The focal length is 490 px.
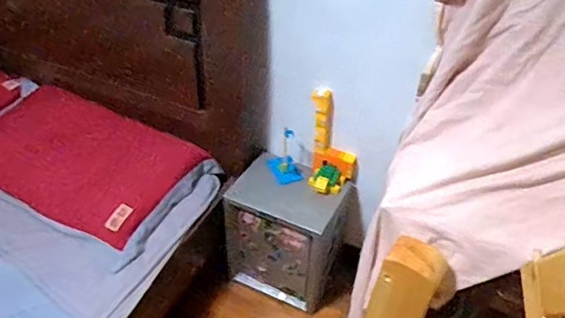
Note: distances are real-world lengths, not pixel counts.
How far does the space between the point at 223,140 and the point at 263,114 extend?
149 millimetres

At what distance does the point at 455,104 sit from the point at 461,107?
0.015 metres

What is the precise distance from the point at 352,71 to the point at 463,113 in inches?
21.89

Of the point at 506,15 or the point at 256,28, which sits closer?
the point at 506,15

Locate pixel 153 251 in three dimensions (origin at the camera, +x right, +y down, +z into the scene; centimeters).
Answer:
(-32.5, 23.7, 129.9)

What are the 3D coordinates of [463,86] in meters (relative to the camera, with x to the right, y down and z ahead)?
(0.378, -0.151, 0.981)

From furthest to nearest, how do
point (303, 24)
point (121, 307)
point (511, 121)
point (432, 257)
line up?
point (303, 24) > point (121, 307) > point (511, 121) > point (432, 257)

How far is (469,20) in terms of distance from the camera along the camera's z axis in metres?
0.945

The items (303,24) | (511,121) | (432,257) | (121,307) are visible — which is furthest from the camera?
(303,24)

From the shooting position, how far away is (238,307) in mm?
1549

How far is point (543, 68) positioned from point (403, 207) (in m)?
0.381

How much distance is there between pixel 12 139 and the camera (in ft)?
4.765

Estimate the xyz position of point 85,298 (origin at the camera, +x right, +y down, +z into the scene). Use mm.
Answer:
(-473, 337, 1249)

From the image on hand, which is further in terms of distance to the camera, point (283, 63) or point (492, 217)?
point (283, 63)

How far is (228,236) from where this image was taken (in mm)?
1519

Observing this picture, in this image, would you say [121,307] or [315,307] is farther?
[315,307]

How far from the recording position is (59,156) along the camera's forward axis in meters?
1.536

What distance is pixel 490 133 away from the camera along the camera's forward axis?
3.149ft

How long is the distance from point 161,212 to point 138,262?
0.479ft

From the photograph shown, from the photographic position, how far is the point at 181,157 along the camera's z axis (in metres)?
1.462

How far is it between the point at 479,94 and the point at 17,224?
1.202m

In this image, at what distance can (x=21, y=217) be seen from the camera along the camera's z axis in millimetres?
1367

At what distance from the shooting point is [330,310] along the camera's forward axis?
5.030 feet
